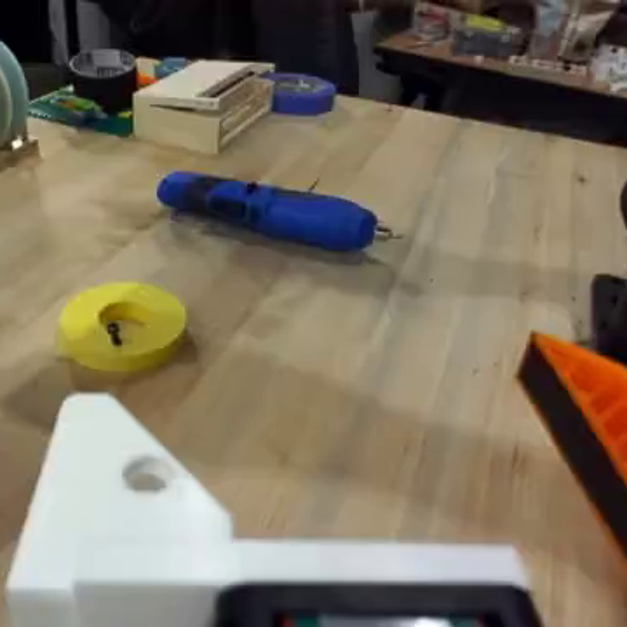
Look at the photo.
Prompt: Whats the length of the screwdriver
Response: It's 22.4 centimetres long.

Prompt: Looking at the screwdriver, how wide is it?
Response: Close to 4.1 centimetres.

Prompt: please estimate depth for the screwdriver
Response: 54.7 centimetres or so.

